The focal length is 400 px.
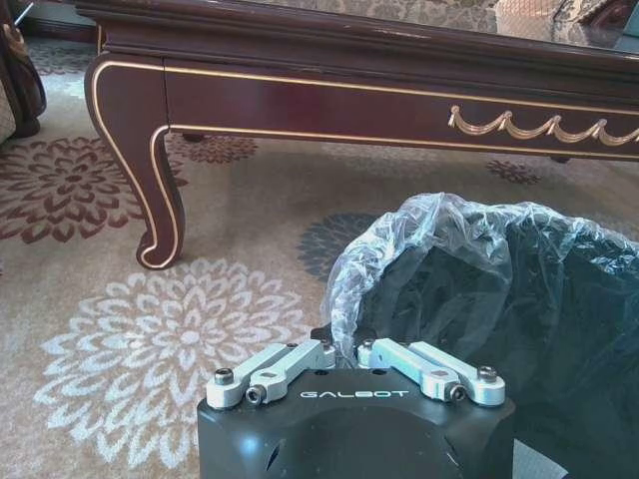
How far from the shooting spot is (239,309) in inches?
29.73

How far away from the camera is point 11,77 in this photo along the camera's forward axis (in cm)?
108.9

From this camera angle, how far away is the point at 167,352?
0.662 meters

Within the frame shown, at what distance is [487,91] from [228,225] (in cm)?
63.3

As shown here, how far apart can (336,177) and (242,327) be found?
0.684 meters

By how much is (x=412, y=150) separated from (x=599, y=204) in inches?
26.50

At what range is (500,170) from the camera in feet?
4.759

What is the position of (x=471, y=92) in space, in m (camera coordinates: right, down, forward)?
(0.264, -0.269, 0.684)

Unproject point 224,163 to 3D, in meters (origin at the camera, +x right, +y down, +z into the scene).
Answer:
(-0.305, -0.259, 1.232)

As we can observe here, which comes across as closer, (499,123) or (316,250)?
(499,123)

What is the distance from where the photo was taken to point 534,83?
69.1 centimetres

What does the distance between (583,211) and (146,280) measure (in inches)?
52.78

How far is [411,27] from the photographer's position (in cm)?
57.9

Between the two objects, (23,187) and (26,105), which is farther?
(26,105)

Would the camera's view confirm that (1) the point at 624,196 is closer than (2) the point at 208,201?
No

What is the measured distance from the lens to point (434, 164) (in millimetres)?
1456

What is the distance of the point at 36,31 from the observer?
2.130 m

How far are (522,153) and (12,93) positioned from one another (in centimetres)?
133.1

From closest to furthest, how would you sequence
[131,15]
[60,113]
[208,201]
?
1. [131,15]
2. [208,201]
3. [60,113]

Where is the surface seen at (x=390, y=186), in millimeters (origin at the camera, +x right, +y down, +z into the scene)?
(224, -190, 1261)

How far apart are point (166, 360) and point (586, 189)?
1506 millimetres

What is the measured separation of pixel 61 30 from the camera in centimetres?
216.3

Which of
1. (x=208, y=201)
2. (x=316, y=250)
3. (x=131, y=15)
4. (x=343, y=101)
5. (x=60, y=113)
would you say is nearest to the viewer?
(x=131, y=15)
